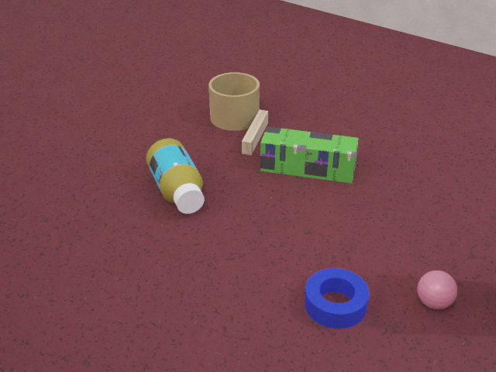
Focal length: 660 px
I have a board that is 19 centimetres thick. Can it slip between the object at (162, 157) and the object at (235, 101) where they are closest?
no
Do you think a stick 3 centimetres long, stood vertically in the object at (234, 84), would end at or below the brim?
yes
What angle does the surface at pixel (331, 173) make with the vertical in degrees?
0
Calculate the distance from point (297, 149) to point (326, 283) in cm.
19
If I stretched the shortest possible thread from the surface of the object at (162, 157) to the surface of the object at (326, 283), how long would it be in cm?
15
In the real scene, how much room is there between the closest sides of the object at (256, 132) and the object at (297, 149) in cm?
2
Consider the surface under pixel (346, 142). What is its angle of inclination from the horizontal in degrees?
0
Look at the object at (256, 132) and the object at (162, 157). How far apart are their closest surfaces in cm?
7
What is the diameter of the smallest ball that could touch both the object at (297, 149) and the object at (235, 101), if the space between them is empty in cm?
6
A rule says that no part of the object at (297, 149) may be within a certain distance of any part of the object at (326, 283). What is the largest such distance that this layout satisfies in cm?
16
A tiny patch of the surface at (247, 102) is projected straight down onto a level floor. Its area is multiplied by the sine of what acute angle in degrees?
0
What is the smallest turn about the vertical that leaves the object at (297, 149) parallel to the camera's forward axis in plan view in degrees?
76
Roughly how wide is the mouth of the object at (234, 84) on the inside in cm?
6
